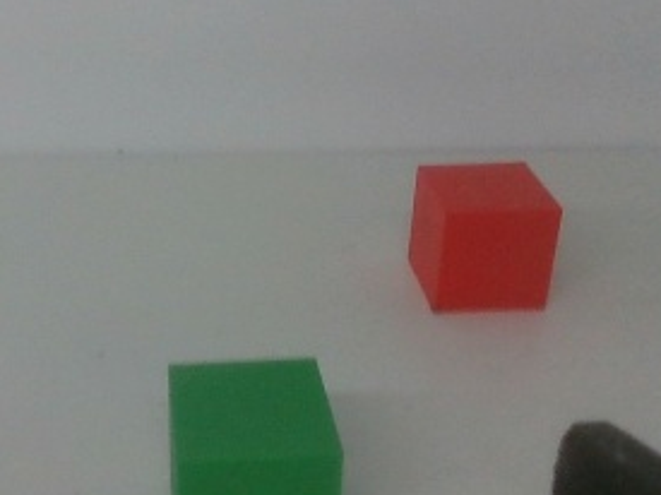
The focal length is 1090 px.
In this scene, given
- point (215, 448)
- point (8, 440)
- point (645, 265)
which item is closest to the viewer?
point (215, 448)

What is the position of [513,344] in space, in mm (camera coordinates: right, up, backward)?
(79, -43, -494)

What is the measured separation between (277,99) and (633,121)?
0.22 metres

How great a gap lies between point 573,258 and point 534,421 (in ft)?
0.49

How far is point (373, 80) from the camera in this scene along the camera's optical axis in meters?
0.66

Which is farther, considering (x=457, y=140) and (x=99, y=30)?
(x=457, y=140)

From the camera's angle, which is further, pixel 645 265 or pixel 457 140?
pixel 457 140

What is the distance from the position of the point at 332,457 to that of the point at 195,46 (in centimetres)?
35.7

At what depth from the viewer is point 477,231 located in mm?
487

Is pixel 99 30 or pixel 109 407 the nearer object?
pixel 109 407

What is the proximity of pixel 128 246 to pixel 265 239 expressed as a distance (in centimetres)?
7.1

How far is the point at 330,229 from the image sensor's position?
1.906ft

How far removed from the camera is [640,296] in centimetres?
54.3

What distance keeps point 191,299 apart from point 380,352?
0.307 ft

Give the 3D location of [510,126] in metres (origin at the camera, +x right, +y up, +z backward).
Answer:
(0.109, 0.074, -0.684)

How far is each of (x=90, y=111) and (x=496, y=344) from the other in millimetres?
289

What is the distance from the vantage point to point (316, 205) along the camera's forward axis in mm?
606

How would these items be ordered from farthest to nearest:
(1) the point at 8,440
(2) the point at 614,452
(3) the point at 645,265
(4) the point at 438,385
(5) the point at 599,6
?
(5) the point at 599,6 > (3) the point at 645,265 > (4) the point at 438,385 > (1) the point at 8,440 > (2) the point at 614,452

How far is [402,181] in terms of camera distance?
637 millimetres

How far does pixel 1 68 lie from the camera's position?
61.9 centimetres

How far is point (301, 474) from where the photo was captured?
13.15 inches

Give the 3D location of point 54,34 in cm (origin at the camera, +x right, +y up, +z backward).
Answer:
(-15.9, 12.3, -61.4)

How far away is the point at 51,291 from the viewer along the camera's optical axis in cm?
50.6
